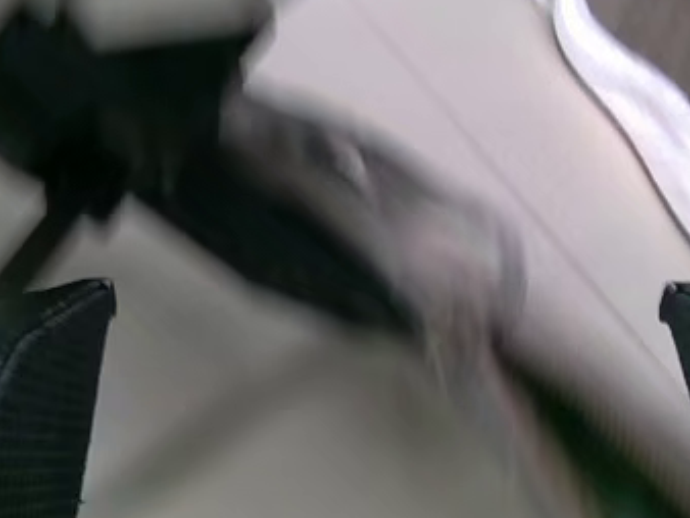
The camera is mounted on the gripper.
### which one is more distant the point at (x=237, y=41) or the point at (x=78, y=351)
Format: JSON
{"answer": "point at (x=237, y=41)"}

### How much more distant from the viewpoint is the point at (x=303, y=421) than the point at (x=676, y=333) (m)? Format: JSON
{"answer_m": 0.120}

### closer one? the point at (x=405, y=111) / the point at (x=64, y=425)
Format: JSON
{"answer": "point at (x=64, y=425)"}

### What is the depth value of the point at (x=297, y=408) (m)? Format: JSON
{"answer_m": 0.224}

